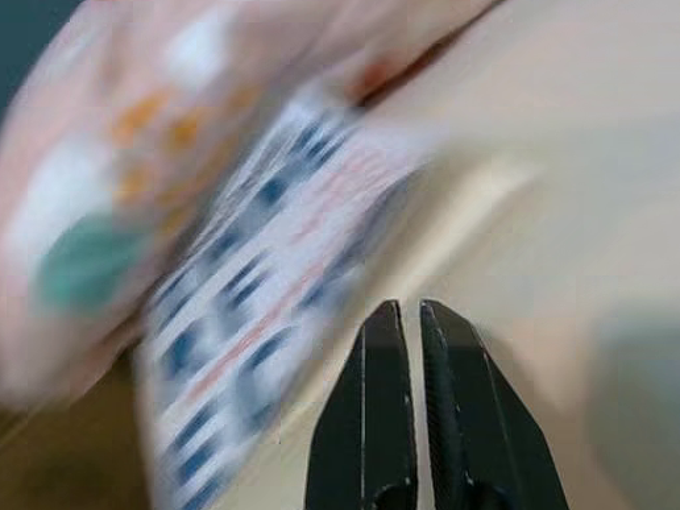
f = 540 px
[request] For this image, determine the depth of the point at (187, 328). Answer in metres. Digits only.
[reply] 0.223
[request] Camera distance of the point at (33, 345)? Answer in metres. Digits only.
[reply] 0.244
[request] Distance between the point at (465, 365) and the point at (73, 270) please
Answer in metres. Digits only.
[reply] 0.213
